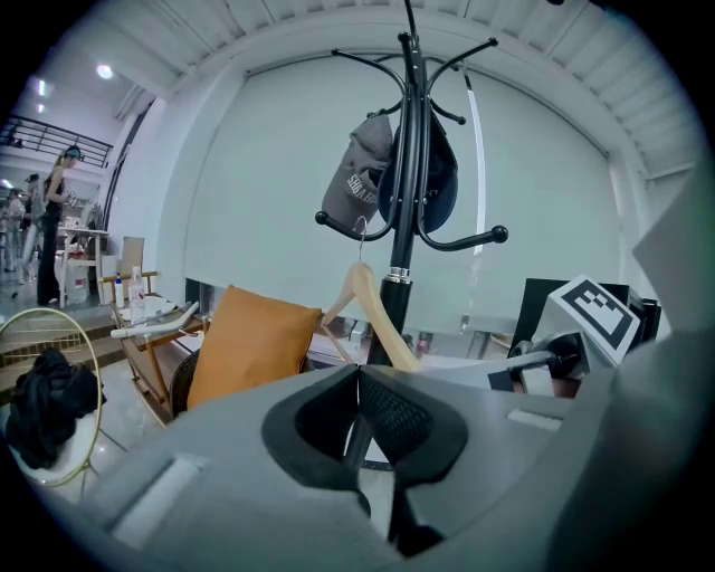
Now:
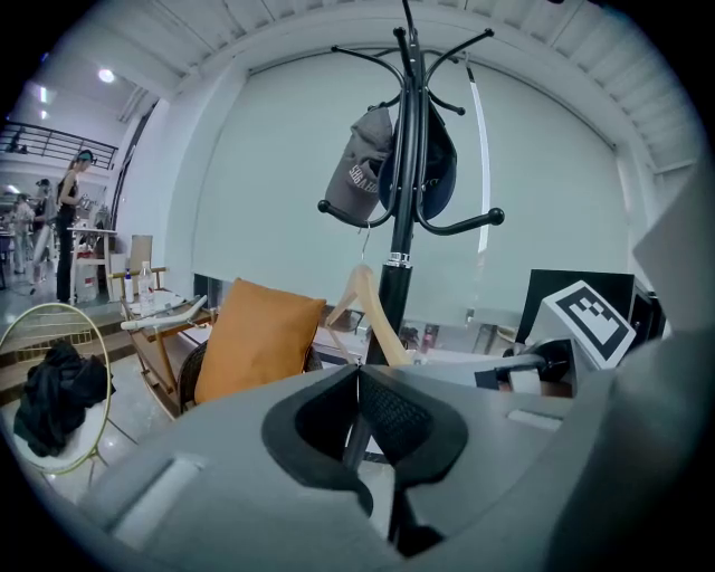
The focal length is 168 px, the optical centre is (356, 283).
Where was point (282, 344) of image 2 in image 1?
[276, 355]
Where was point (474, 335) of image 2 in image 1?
[467, 341]
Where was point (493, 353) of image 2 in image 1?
[487, 358]
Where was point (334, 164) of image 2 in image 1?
[331, 173]
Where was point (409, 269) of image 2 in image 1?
[409, 285]
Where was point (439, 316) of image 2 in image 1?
[434, 325]
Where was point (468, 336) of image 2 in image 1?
[462, 342]
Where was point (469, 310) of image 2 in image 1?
[464, 316]
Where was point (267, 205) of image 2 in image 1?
[261, 209]
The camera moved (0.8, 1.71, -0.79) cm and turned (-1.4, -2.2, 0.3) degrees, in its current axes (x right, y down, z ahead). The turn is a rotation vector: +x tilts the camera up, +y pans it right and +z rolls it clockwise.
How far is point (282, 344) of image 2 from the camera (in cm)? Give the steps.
In image 1: (276, 355)
Lens distortion: too large to triangulate
Estimated depth ≈ 48.5 cm
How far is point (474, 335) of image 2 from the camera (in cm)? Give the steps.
In image 1: (467, 341)
Lens distortion: too large to triangulate
Estimated depth ≈ 118.0 cm
